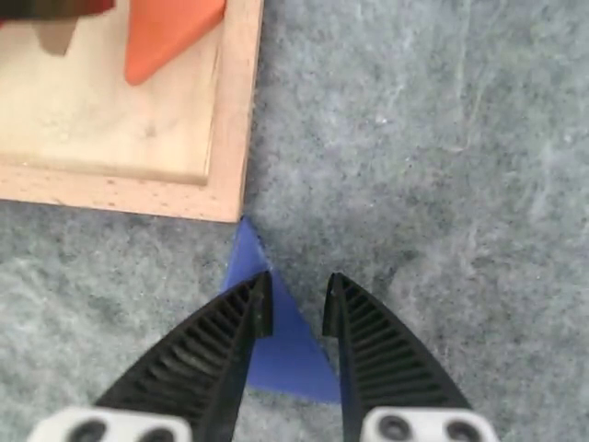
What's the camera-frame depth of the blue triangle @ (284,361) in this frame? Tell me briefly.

12.8 centimetres, roughly.

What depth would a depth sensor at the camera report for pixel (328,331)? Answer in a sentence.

I'd say 11.9 centimetres.

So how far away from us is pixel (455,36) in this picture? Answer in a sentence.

The depth is 13.6 centimetres.

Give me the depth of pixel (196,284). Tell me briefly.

Somewhere near 13.4 centimetres.

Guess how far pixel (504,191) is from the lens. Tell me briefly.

Somewhere near 13.9 centimetres.

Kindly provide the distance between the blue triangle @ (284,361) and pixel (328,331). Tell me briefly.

Best guess: 1.9 centimetres.

